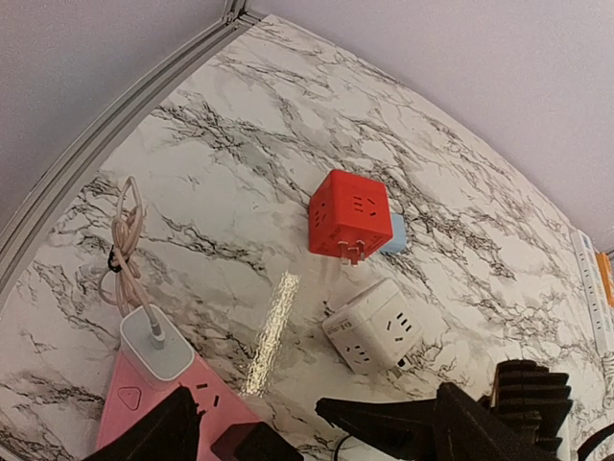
From the wrist camera, does the white plug block seen at <376, 328> show up left or right of the gripper?

Right.

I need to line up with the red cube adapter seen at <350, 225>. How far sideways, in centimeters?

Right 2.9 centimetres.

Tell me whether the jaws would still fall short of the white plug block seen at <376, 328> once pushed 5 centimetres along their axis. Answer yes or no.

Yes.

Where along the depth axis is the red cube adapter seen at <350, 225>, counting from the camera, in centimeters?

26.6 centimetres.

